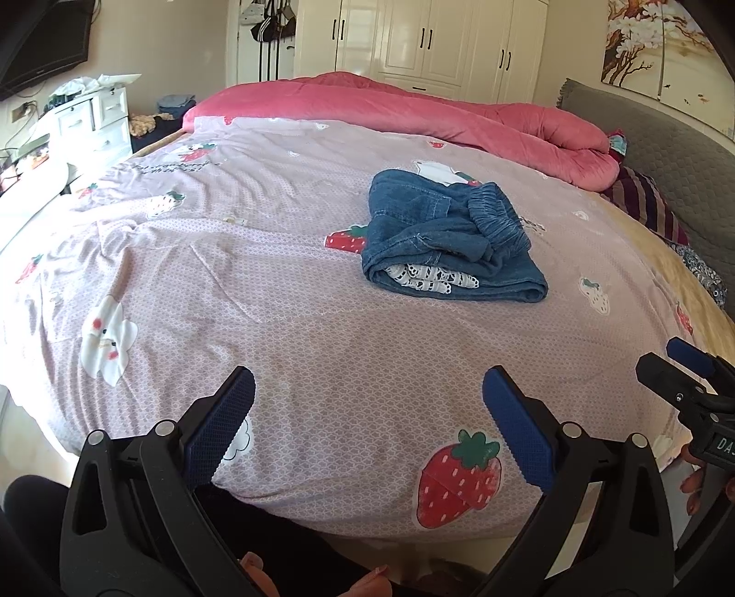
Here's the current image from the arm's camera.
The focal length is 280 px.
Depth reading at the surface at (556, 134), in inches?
31.7 inches

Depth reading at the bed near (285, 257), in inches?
10.5 inches

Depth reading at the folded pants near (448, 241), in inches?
8.5 inches

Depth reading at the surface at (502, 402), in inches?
3.6 inches

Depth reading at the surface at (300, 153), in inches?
19.2 inches

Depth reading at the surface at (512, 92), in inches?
79.3 inches

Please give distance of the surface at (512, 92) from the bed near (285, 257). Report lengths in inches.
120.4 inches

